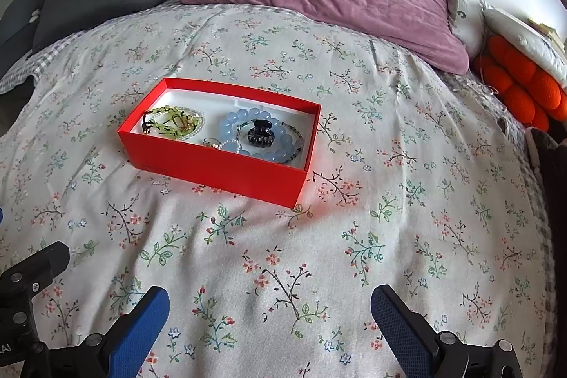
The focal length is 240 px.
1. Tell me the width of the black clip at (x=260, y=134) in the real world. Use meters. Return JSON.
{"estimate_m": 0.024}
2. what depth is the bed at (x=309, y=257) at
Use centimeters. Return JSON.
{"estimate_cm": 20.0}
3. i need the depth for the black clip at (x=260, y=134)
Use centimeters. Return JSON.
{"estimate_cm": 21.1}
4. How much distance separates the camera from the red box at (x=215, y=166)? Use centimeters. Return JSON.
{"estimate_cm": 19.7}
